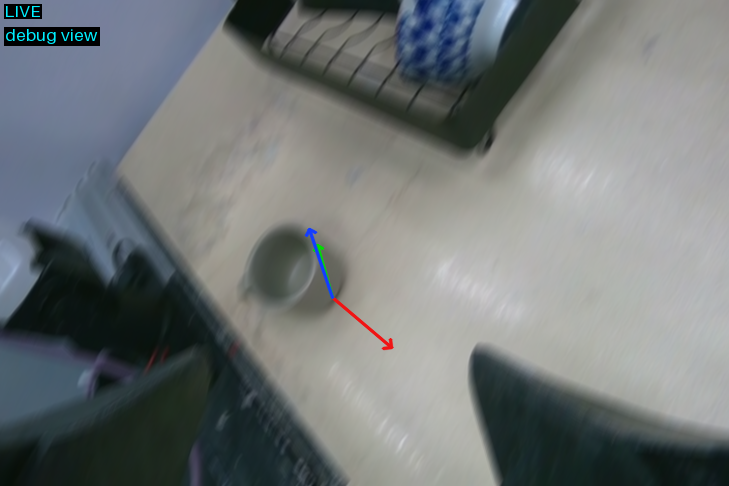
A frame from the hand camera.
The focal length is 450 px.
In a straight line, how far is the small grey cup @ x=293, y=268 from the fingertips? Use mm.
240 mm
